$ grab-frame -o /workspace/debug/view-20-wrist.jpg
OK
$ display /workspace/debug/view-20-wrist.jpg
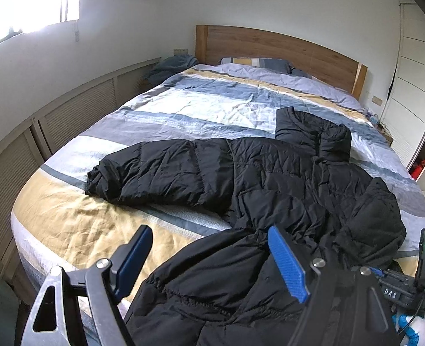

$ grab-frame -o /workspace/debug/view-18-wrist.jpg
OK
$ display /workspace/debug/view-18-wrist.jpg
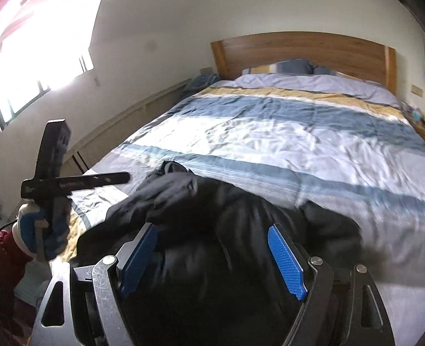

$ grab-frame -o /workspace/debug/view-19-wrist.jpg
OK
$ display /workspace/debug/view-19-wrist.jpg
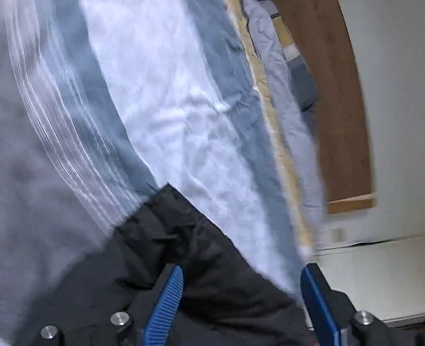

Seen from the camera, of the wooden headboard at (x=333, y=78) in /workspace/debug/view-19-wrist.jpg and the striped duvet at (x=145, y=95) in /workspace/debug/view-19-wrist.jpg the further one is the wooden headboard.
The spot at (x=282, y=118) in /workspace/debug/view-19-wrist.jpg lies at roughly 1164 millimetres from the camera.
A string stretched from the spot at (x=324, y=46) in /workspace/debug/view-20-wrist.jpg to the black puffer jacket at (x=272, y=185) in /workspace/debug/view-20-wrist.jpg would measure 1808 millimetres.
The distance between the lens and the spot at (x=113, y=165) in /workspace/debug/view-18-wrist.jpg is 695 millimetres.
